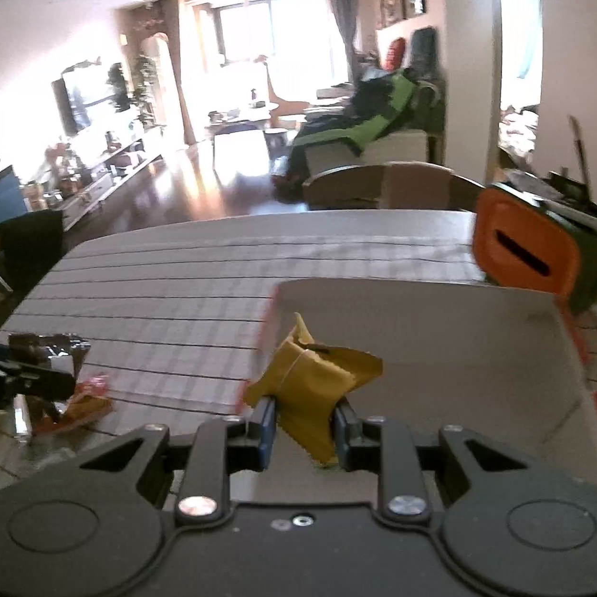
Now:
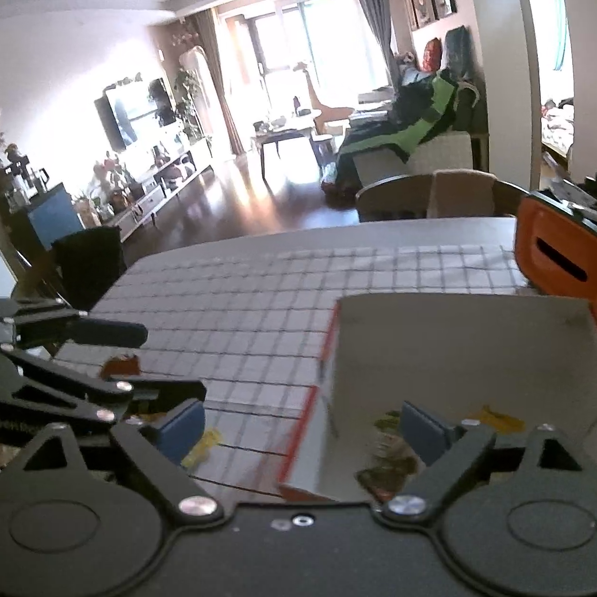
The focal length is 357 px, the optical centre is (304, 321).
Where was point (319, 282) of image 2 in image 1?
[263, 269]
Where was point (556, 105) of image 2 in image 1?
[516, 111]
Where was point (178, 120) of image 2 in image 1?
[133, 107]
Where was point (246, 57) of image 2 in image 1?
[207, 46]
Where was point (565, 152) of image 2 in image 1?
[521, 157]
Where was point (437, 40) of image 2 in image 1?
[402, 40]
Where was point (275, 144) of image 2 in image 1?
[227, 136]
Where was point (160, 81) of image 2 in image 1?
[119, 66]
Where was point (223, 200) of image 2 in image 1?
[172, 189]
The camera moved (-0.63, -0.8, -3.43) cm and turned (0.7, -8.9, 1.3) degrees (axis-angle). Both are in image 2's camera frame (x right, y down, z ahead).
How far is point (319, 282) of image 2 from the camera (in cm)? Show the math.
Same point in image 1: (263, 269)
Lens distortion: small
Without the rotation = (263, 269) rotated by (-0.7, 8.9, -1.3) degrees = (318, 274)
Shift in y = 274 − 282 = -8 px, too small to triangulate
Estimated depth ≈ 58.3 cm
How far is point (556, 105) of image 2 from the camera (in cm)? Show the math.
Same point in image 1: (516, 111)
Lens distortion: too large to triangulate
Estimated depth ≈ 246.8 cm
